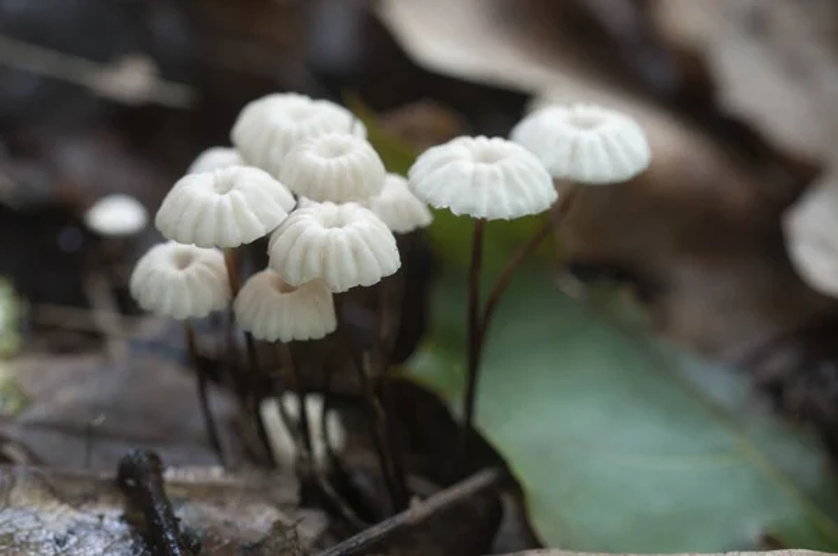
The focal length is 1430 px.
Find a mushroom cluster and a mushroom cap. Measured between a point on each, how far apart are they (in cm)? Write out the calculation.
Mushroom cluster: pixel (354, 224), depth ≈ 9.4 cm
Mushroom cap: pixel (482, 179), depth ≈ 9.6 cm
Offset across the image ≈ 0.9 cm
Depth offset = 9.6 − 9.4 = 0.2 cm
Distance = √(offset across the image² + depth offset²) = √(0.9² + 0.2²) = 0.9 cm
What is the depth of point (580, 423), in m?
0.117
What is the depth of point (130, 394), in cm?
12.0
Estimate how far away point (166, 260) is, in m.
0.102
